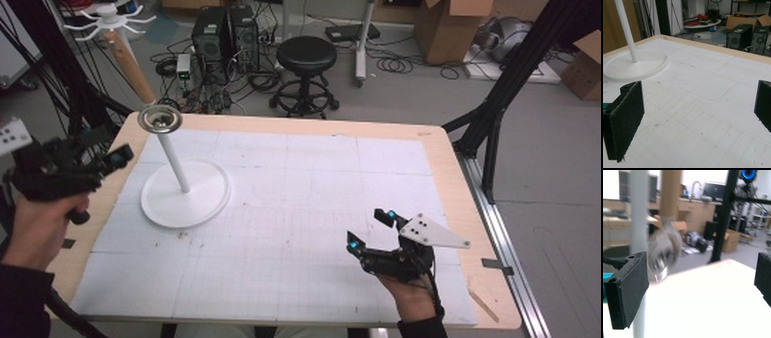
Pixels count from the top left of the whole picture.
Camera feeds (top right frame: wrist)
How far are the spot at pixel x=700, y=152 and the stand at x=634, y=64 from each other? [cm]
34.5 cm
Which one is farther, camera-wise: the spot at pixel x=713, y=64 or the spot at pixel x=700, y=152?
the spot at pixel x=713, y=64
How far is the stand at x=634, y=64 from me, looking through this camera? [cm]
47.0 cm
Estimate the distance from the camera to the spot at pixel x=660, y=140. [cm]
25.1 cm
Tell me the distance from the camera to the spot at pixel x=725, y=12. [cm]
342.4 cm
